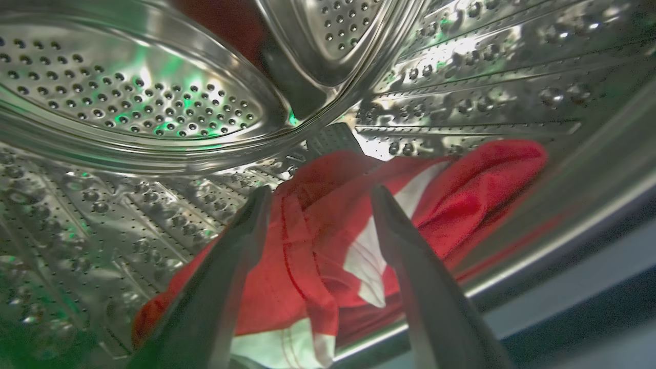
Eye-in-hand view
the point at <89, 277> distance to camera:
8.1 inches
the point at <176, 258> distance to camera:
9.6 inches
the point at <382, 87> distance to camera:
13.7 inches
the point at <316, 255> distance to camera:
5.6 inches
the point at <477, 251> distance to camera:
5.0 inches
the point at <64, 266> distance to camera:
8.0 inches
